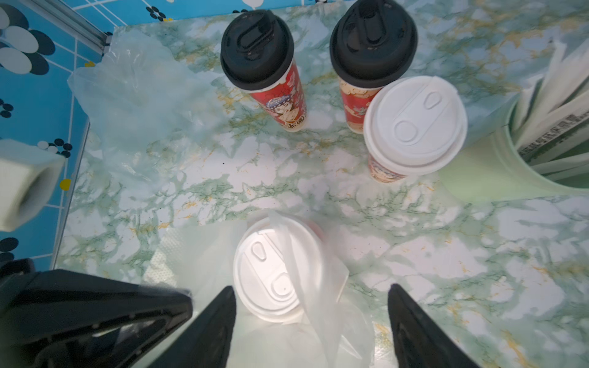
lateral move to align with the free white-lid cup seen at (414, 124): 97 mm right
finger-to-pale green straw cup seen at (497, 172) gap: 247 mm
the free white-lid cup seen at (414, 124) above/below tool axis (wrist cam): 46 mm up
